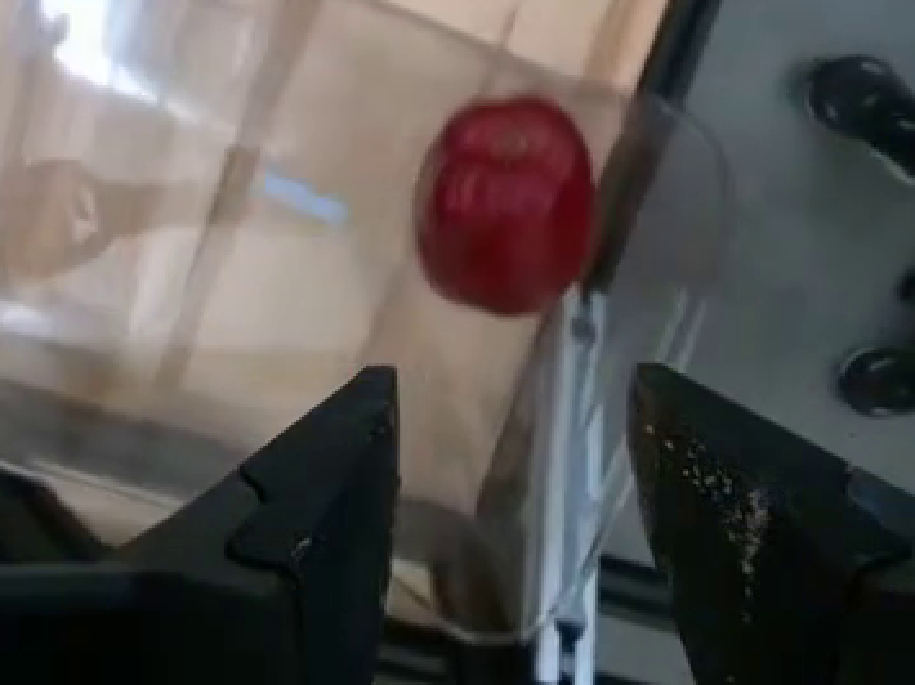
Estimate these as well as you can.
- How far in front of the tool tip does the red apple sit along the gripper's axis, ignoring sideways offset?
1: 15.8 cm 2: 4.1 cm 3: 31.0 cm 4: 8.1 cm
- 1
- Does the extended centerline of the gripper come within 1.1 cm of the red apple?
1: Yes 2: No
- 2
